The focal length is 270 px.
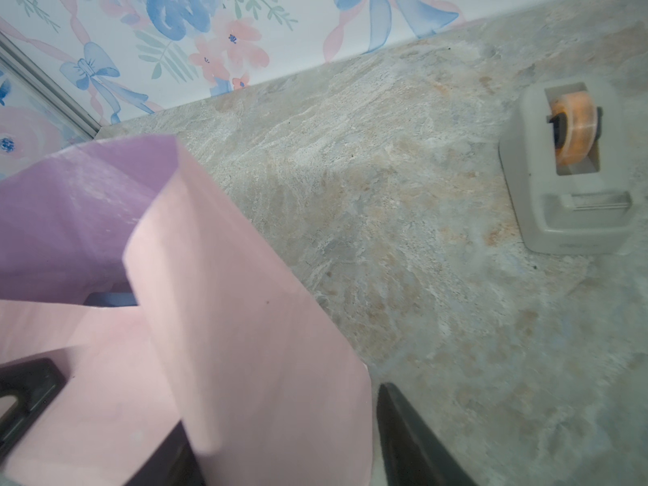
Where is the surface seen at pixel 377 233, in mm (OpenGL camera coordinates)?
(49, 8, -261)

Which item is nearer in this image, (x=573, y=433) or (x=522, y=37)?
(x=573, y=433)

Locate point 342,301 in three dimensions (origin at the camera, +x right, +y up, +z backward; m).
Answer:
(0.014, -0.047, -0.238)

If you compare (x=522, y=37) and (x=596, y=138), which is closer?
(x=596, y=138)

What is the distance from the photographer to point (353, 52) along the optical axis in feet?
1.42

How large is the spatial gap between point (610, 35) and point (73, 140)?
3.015 feet

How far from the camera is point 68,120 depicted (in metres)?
0.58

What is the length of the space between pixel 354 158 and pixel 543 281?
0.20m

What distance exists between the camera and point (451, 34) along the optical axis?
0.36m

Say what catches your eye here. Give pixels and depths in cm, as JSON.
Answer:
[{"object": "beige tape dispenser", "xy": [564, 175], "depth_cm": 20.1}]

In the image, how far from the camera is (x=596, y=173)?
19.5 cm

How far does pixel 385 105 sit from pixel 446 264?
207 mm

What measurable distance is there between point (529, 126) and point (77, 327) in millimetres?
318

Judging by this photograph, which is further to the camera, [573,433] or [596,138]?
[596,138]

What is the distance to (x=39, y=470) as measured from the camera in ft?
0.34

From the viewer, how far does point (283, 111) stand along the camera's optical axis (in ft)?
1.30

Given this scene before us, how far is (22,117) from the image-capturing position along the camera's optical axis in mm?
512

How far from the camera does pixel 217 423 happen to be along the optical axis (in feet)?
0.20
